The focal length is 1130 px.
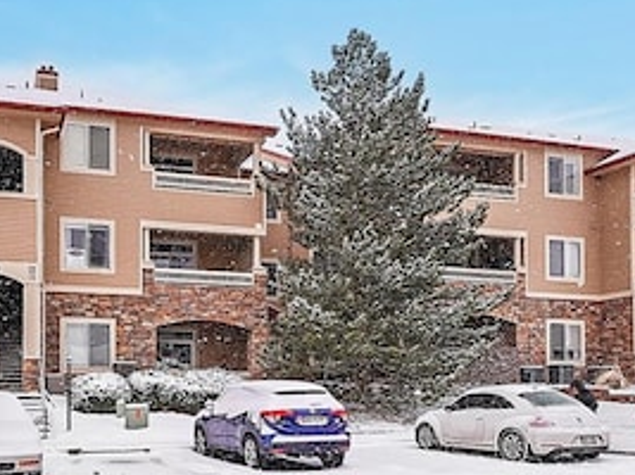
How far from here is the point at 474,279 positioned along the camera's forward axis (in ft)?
119

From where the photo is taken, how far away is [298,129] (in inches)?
1196

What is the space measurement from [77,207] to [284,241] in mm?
7308

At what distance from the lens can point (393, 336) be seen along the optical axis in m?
27.9

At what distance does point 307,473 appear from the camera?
17932 millimetres

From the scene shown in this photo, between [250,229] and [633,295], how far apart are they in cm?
1329

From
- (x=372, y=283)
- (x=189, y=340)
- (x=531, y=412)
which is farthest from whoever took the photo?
(x=189, y=340)

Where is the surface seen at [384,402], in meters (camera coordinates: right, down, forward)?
(1.64, 4.13, 28.56)

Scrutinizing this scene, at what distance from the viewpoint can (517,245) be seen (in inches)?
1494

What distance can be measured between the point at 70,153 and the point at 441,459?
15.3 m

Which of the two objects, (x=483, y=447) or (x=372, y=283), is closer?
(x=483, y=447)

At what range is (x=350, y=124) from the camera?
97.9 ft

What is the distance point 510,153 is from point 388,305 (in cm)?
1189

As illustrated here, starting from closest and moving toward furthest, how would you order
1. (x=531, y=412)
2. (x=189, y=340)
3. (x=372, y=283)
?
(x=531, y=412)
(x=372, y=283)
(x=189, y=340)

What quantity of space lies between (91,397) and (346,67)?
1096 centimetres

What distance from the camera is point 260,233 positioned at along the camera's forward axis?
33.1 metres

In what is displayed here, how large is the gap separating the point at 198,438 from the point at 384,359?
324 inches

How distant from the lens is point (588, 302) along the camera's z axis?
39.2 metres

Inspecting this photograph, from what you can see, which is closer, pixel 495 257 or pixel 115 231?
pixel 115 231

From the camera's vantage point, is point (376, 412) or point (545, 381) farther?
point (545, 381)

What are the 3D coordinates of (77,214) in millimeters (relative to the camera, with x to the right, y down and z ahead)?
(-6633, -622, 30743)

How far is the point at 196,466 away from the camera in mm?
18661

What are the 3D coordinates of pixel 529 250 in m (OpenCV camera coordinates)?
(6.92, 0.43, 38.06)
